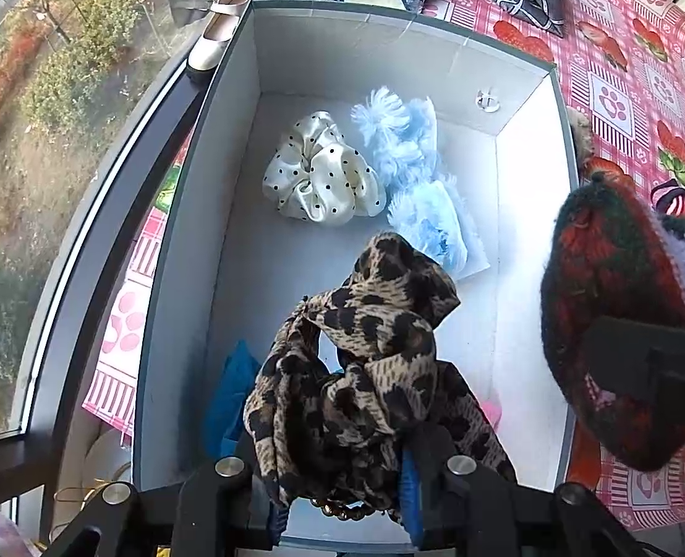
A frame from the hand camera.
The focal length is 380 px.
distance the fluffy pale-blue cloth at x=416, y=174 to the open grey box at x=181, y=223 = 139 mm
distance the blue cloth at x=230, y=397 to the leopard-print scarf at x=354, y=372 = 141 mm
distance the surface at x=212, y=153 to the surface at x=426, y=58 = 155 mm
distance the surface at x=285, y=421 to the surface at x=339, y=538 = 113 mm
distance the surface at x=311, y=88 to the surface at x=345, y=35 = 62 mm
